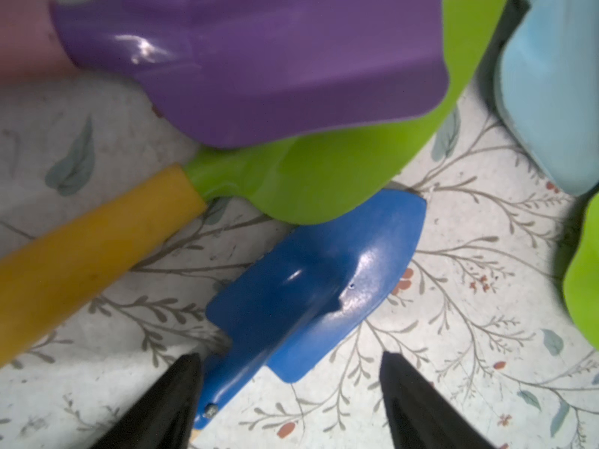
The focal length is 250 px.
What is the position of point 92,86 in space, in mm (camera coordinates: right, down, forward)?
(-63, -39, 73)

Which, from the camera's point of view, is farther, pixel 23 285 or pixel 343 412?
pixel 343 412

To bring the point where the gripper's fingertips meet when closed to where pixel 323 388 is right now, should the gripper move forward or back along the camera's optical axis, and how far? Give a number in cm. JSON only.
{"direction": "forward", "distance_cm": 2.7}

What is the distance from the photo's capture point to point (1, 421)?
9.2cm

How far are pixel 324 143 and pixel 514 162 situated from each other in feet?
0.306

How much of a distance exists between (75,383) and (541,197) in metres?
0.216

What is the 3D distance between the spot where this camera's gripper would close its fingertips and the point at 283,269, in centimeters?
3.4

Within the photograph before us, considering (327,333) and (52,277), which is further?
(327,333)

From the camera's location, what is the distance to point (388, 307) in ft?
0.389

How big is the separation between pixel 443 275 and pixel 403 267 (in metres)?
0.027

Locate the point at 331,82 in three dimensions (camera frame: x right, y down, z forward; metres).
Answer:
(0.009, -0.038, 0.073)

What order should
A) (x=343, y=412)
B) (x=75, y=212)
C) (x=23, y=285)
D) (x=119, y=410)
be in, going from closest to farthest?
(x=23, y=285)
(x=75, y=212)
(x=119, y=410)
(x=343, y=412)

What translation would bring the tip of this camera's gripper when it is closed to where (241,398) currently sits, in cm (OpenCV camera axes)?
(-2.2, 2.4, 1.8)

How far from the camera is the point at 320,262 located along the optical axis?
0.097 metres

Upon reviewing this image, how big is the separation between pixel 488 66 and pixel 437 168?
4.0cm

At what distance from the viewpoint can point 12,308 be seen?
5.8 cm

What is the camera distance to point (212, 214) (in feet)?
0.297

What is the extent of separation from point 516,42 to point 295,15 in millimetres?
82

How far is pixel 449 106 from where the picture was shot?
0.081m

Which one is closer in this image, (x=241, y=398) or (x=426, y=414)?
(x=426, y=414)

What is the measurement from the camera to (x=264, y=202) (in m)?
0.083

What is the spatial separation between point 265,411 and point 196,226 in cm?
9.0

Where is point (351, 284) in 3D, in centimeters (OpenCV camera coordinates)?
(2.0, 2.3, 10.2)

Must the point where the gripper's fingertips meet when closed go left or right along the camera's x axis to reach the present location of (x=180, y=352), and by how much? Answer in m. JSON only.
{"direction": "left", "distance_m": 0.044}

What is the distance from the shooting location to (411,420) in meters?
0.075

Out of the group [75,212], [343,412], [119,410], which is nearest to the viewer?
[75,212]

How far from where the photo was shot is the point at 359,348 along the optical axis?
0.121 metres
